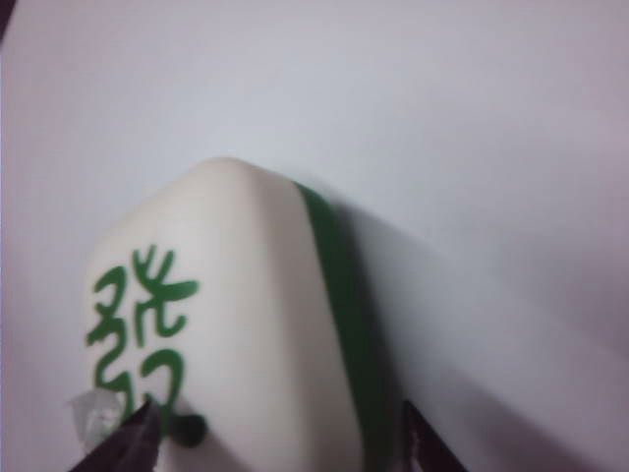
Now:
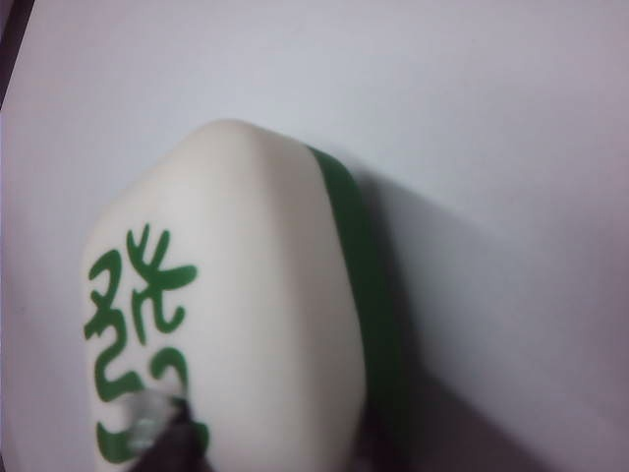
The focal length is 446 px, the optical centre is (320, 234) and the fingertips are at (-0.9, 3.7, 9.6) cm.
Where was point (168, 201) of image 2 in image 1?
[172, 225]
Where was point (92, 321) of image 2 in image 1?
[95, 329]
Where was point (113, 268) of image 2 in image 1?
[118, 283]
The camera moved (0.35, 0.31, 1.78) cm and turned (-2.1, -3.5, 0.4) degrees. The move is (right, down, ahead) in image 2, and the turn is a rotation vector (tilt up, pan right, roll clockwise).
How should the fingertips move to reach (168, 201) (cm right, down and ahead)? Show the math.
Match in image 1: (172, 225)
Lens distortion: small
With the camera's turn undone = (172, 225) rotated by (2.1, 3.5, -0.4) degrees = (201, 210)
Shift in x = 201 - 168 = 33 px
Pixels from centre = 201 - 320 = -119 px
Depth = (focal length * move right - pixels from centre * move ahead) / shift = (446 * 0.35 - (-119) * 1.78) / 33 = (156.1 - (-211.82)) / 33 = 367.92 / 33 = 11.1 cm
Right of the camera = (x - centre x) * depth / focal length = (168 - 320) * 11.1 / 446 = -3.8 cm
Down from the camera = (y - centre y) * depth / focal length = (201 - 234) * 11.1 / 446 = -0.8 cm
From the fingertips = (right, down, depth) - fingertips = (-3.8, -0.8, 11.1) - (-0.9, 3.7, 9.6) = (-2.9, -4.5, 1.5) cm
Between the fingers? no
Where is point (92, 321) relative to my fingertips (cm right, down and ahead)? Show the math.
Match in image 1: (95, 329)
Lens distortion: small
With the camera's turn undone = (95, 329) rotated by (2.1, 3.5, -0.4) degrees = (130, 311)
Shift in x = 130 - 92 = 38 px
Pixels from centre = 130 - 320 = -190 px
Depth = (focal length * move right - pixels from centre * move ahead) / shift = (446 * 0.35 - (-190) * 1.78) / 38 = (156.1 - (-338.2)) / 38 = 494.3 / 38 = 13.0 cm
Right of the camera = (x - centre x) * depth / focal length = (92 - 320) * 13.0 / 446 = -6.6 cm
Down from the camera = (y - centre y) * depth / focal length = (321 - 234) * 13.0 / 446 = 2.5 cm
From the fingertips = (right, down, depth) - fingertips = (-6.6, 2.5, 13.0) - (-0.9, 3.7, 9.6) = (-5.7, -1.2, 3.4) cm
Between the fingers? no
